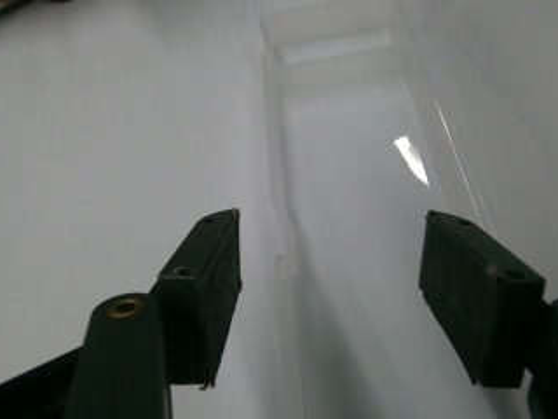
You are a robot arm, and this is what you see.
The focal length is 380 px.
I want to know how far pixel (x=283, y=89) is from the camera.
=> 0.199 m
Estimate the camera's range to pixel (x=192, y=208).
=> 0.173 m
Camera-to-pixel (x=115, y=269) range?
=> 0.165 m
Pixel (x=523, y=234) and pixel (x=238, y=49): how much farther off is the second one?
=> 0.083 m
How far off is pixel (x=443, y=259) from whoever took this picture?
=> 0.088 m
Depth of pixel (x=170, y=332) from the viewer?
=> 0.070 m
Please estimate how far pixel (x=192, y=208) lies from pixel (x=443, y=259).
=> 0.116 m
